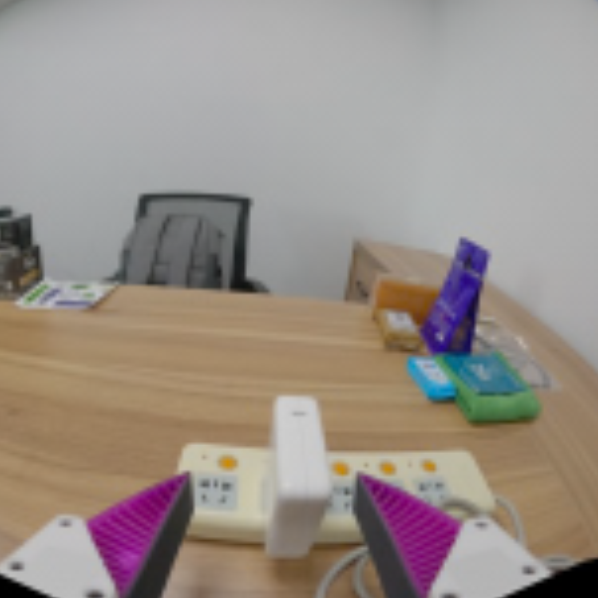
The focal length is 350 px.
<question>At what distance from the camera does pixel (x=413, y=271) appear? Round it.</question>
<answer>Around 105cm.</answer>
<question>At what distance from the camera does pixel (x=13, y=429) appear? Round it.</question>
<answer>Around 25cm.</answer>
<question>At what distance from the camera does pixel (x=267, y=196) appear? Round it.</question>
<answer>Around 165cm.</answer>
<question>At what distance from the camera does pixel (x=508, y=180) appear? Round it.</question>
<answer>Around 105cm.</answer>
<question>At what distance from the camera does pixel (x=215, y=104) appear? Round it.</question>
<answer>Around 144cm.</answer>
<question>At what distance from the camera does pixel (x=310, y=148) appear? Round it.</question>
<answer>Around 158cm.</answer>
